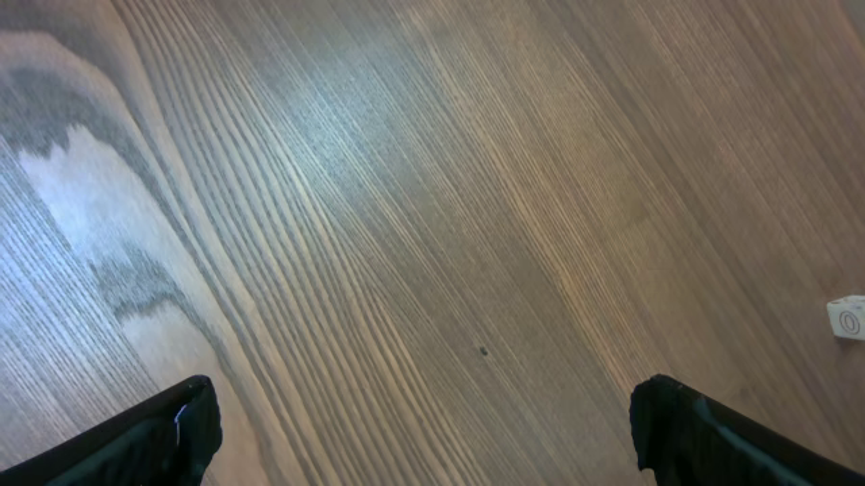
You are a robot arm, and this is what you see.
Quick one: fingertip distance to the white cube seen at column 845, row 309 in m? No need to be exact. Answer in JSON. Answer: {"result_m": 0.44}
